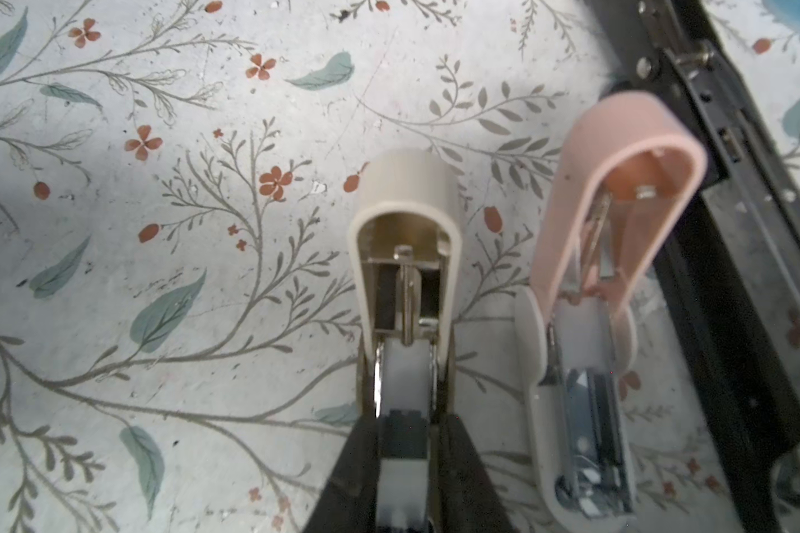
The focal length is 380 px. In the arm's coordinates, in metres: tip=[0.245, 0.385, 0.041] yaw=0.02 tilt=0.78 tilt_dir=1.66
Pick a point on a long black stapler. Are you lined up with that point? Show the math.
Long black stapler: at (724, 266)
Where the gripper would land if lowered straight down: (405, 435)
Offset right in the image ≈ 0.093 m
Offset up in the image ≈ 0.041 m
Image right, in the arm's axes = (cos(yaw), sin(yaw)) = (cos(0.02), sin(0.02)) = (1.000, 0.020)
Image up, in the arm's axes = (-sin(yaw), cos(yaw)) = (-0.020, 1.000)
Move = offset right * image right + offset up * image up = 0.093 * (1.000, 0.020) + 0.041 * (-0.020, 1.000) = (0.092, 0.043) m
Goal = tip + move = (0.245, 0.385) + (0.092, 0.043) = (0.337, 0.428) m
Length of the move = sqrt(0.092^2 + 0.043^2) = 0.102 m
Lined up (within 0.02 m)? 0.102 >= 0.02, so no
